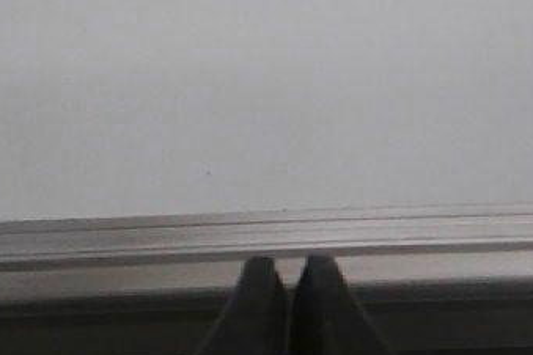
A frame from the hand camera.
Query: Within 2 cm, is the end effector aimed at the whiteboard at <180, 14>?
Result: No.
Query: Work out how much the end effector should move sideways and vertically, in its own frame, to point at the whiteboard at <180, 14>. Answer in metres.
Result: 0.026 m left, 0.021 m up.
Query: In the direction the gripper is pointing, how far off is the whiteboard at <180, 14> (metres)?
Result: 0.094 m.
